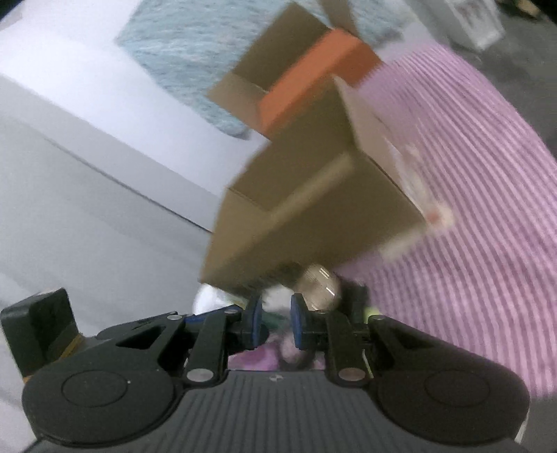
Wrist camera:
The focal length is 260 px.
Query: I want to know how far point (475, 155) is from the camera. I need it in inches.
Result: 7.9 inches
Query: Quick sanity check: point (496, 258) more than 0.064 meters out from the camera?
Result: yes
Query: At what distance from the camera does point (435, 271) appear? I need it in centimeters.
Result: 19.9 centimeters
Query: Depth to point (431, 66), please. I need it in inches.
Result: 11.5 inches
